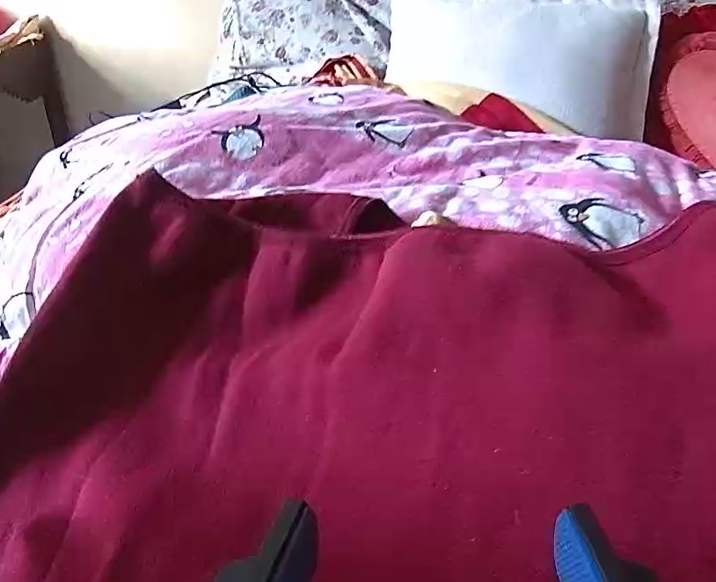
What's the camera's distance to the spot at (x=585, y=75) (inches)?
25.1in

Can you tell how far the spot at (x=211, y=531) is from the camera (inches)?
7.0in

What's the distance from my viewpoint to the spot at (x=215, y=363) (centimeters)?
25.4cm

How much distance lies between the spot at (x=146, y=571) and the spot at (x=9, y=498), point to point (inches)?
3.8in

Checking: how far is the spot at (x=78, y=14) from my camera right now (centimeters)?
144.2cm

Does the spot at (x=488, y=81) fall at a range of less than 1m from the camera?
yes

